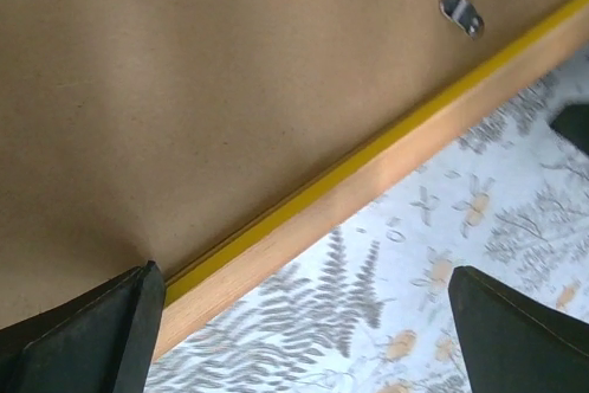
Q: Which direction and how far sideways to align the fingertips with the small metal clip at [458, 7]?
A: 5.0 cm right
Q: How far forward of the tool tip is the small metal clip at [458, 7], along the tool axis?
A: 7.7 cm
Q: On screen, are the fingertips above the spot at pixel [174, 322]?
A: yes
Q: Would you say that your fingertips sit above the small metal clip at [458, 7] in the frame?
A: no
